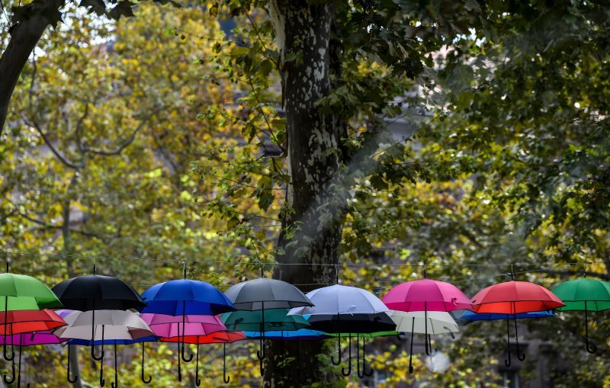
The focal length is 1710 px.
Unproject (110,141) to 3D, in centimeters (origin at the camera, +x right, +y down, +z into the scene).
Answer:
(-458, -124, 4012)

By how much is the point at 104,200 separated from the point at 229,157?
626 centimetres

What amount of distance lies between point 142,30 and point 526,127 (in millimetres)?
14819

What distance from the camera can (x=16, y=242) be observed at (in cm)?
3459

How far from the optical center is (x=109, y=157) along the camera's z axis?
129 ft

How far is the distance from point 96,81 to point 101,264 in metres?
4.37

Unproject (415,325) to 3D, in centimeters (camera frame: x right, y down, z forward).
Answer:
(109, 130, 1687)

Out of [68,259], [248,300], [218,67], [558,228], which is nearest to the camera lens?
[248,300]

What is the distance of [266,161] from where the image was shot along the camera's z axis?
20.9 m

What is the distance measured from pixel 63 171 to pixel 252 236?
19.3 meters

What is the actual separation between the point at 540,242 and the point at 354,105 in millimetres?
16016

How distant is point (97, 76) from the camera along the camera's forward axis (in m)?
37.0

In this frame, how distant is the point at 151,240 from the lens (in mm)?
33719

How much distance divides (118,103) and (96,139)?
1441 mm

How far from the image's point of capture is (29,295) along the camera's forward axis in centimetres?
1259

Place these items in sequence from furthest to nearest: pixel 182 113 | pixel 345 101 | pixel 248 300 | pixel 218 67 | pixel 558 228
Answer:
pixel 182 113 > pixel 558 228 > pixel 218 67 > pixel 345 101 > pixel 248 300

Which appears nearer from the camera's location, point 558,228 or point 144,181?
point 558,228

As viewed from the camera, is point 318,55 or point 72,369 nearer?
point 318,55

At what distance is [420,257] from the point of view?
1292 inches

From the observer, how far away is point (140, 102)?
128 ft

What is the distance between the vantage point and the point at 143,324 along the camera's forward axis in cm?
1490

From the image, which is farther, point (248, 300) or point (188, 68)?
point (188, 68)

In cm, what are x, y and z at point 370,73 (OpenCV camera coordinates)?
(78, -142, 2005)
